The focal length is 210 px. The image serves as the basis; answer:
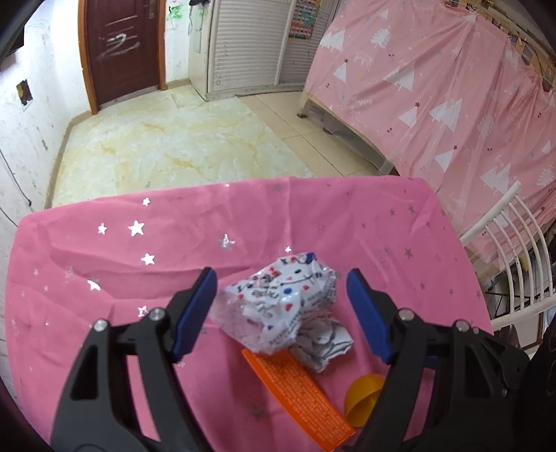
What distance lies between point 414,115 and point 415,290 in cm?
131.5

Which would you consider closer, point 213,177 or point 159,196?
point 159,196

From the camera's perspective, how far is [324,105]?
151.0 cm

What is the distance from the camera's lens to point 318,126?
1.753 metres

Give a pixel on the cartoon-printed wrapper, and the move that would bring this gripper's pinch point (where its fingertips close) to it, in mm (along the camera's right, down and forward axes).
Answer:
[283, 299], offset (1, 3, -34)

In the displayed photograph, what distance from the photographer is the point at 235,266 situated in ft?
0.499

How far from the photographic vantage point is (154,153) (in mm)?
1234

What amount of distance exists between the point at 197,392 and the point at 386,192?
27.0 cm

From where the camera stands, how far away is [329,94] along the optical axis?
1.422 m

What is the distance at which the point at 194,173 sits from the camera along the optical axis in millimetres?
1200

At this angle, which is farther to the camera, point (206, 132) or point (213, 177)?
point (206, 132)

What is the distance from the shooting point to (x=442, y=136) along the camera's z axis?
3.051 feet

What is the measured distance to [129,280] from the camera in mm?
126

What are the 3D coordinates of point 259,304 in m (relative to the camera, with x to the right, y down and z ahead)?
(-0.010, 0.041, 0.098)

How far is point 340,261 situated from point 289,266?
0.071 meters

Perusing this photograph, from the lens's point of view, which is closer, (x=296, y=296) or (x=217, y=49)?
(x=296, y=296)

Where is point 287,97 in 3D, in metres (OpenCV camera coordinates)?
(0.063, -1.291, 2.002)

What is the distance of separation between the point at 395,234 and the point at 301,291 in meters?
0.152
